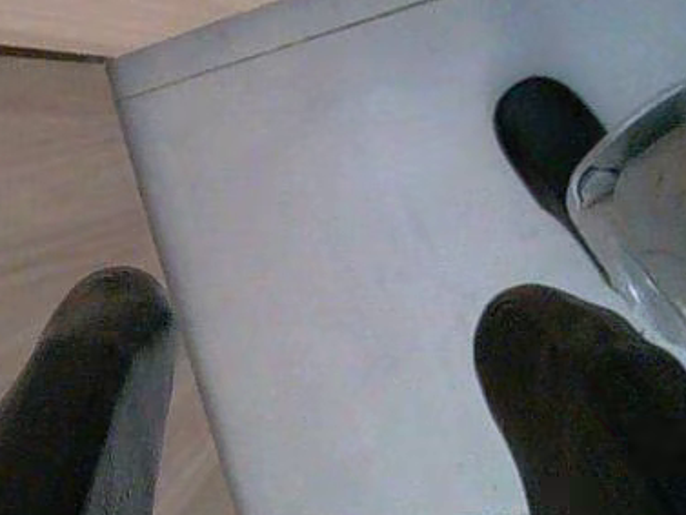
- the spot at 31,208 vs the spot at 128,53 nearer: the spot at 31,208
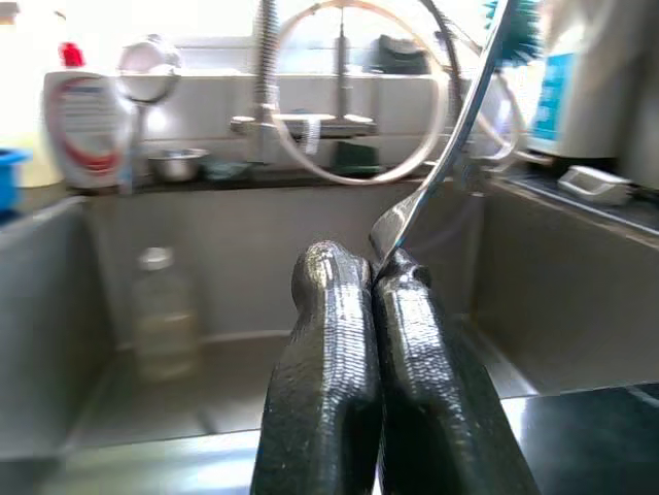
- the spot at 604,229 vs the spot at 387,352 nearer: the spot at 387,352
